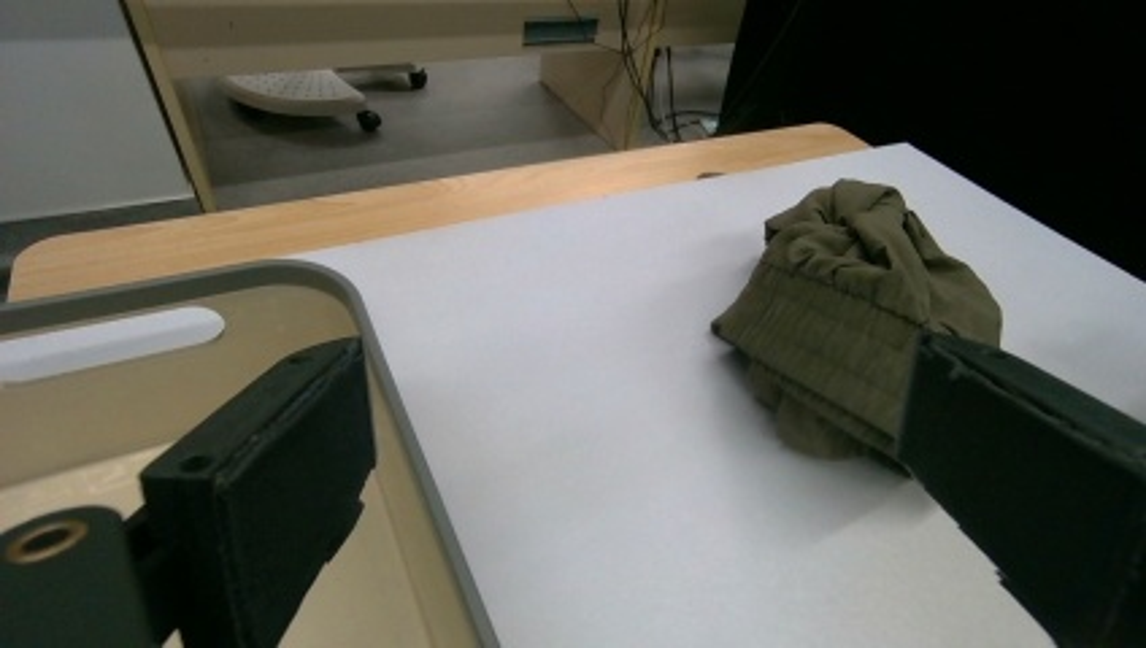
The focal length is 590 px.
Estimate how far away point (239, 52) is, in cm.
121.4
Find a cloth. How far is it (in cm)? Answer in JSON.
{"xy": [852, 306], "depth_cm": 26.9}
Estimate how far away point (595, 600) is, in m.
0.255
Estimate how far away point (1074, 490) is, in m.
0.064
